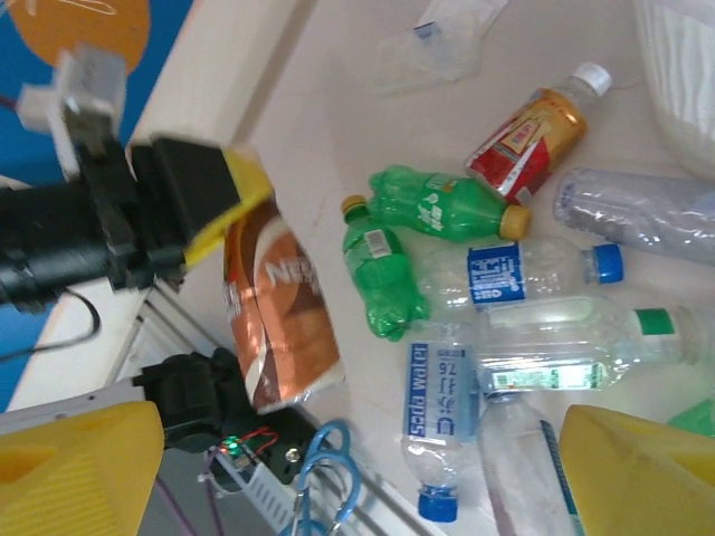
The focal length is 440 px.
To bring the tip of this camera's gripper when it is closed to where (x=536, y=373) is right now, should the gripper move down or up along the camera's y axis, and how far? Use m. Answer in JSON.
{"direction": "down", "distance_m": 0.041}

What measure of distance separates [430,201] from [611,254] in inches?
5.90

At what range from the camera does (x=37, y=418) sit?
36.5 centimetres

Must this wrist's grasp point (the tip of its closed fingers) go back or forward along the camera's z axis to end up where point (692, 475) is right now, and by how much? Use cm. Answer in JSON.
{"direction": "back", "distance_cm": 3.0}

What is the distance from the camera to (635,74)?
380 millimetres

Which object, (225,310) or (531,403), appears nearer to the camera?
(531,403)

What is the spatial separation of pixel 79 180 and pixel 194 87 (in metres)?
0.496

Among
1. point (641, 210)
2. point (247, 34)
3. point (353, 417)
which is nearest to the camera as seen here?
point (641, 210)

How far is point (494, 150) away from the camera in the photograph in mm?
375

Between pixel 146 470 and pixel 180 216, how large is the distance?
16.1 cm

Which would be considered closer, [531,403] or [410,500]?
[531,403]

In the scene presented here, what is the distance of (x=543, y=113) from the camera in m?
0.359

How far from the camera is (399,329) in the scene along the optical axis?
1.329 feet

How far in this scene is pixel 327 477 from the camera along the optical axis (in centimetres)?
45.4

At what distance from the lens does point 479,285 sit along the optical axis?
353 mm

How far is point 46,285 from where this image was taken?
0.211 metres

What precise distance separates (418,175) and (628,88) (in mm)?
195

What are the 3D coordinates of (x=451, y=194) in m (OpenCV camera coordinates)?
(0.085, -0.064, 0.385)

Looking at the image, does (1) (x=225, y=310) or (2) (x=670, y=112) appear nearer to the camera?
(2) (x=670, y=112)

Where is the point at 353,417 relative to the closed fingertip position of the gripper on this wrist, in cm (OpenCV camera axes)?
(-0.3, 12.1, 36.1)

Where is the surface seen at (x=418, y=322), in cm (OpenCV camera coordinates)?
(5.6, 4.8, 38.9)

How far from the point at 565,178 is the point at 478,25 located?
9.23 inches

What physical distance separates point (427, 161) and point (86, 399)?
406 millimetres

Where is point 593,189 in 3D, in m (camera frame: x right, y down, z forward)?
(0.184, -0.061, 0.337)

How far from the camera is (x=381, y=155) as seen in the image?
0.516 metres

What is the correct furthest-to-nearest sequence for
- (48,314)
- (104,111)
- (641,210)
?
(48,314) → (641,210) → (104,111)

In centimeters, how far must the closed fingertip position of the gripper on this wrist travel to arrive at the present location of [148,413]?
4.4
